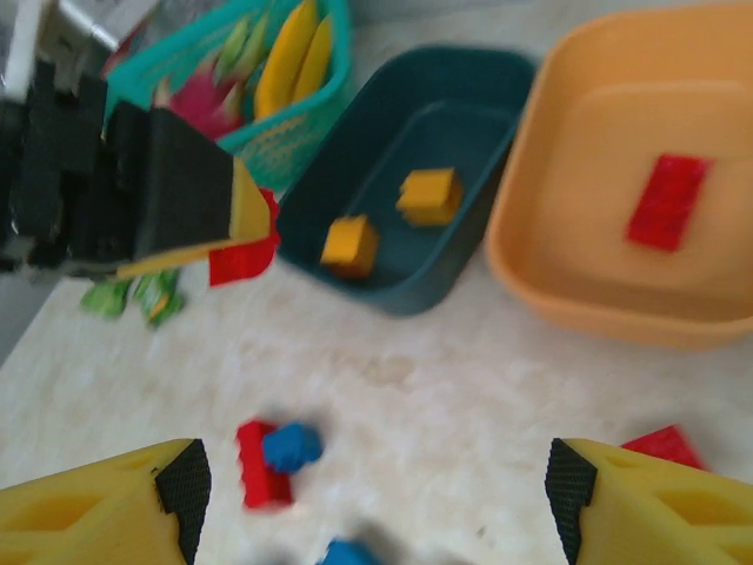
If the gripper closed right now aiming at the small blue four-stud lego located at x=294, y=446, on which side of the small blue four-stud lego located at x=294, y=446, from the camera's view, would the gripper close, left or right? Return JSON.

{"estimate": "right"}

If one arm comes in from the left edge of the photo and another from the right, which arm is nearer to the orange tub located at x=641, y=85, right or left? Return JSON.

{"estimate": "right"}

If the right side of the image is trimmed away right up to the gripper, is the small blue four-stud lego located at x=294, y=446 removed? Return JSON.

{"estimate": "no"}

Was the camera aimed too far right to have the orange tub located at x=641, y=85 centred? Return JSON.

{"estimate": "no"}

